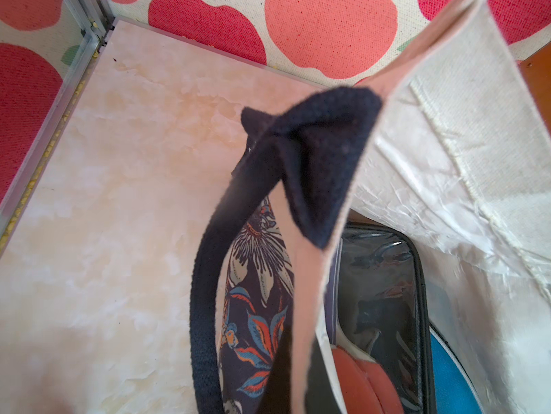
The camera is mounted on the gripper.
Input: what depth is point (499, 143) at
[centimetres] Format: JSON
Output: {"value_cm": 8.5}
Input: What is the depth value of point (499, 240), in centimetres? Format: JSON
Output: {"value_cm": 12.1}
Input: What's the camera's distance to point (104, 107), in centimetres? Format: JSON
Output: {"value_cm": 30.7}
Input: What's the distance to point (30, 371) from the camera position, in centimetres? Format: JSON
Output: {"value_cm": 23.2}
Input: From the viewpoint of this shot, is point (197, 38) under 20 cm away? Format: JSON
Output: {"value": false}
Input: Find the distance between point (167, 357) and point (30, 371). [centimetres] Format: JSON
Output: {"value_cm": 11.5}
